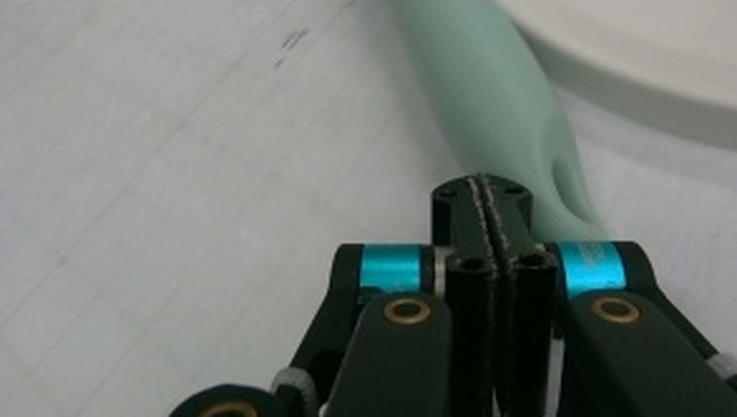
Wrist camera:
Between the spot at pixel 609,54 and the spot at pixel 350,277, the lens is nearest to the spot at pixel 350,277.
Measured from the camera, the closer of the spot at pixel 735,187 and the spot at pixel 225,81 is the spot at pixel 735,187.
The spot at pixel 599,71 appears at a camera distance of 11.3 cm.
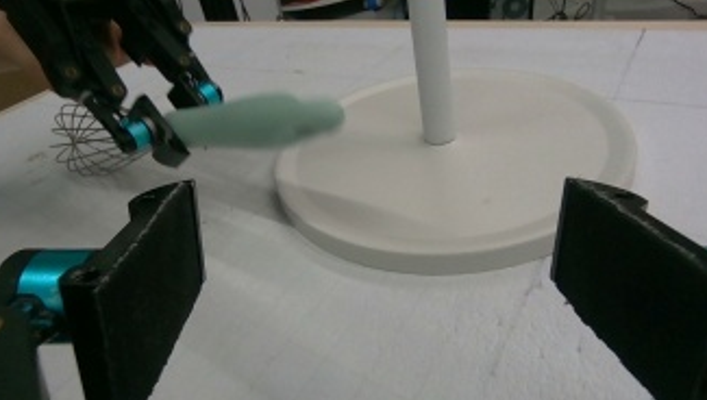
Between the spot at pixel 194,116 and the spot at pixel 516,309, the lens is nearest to the spot at pixel 516,309.
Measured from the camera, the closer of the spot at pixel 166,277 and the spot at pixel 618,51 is the spot at pixel 166,277.
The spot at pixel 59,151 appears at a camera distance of 41.3 cm.
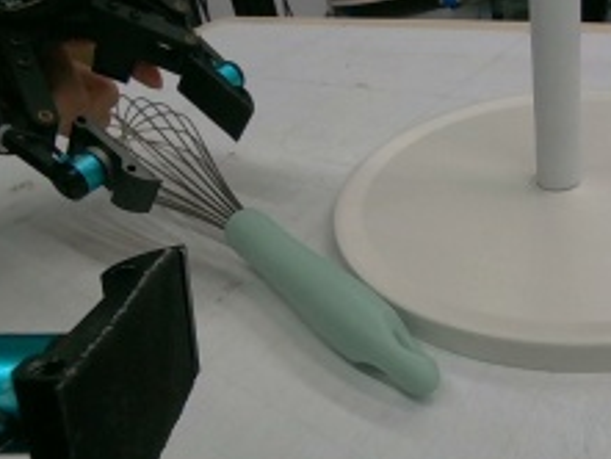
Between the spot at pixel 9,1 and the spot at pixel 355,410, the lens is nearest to the spot at pixel 355,410.
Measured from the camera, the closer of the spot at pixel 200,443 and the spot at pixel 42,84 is the spot at pixel 200,443.
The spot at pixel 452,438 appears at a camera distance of 18.2 cm.
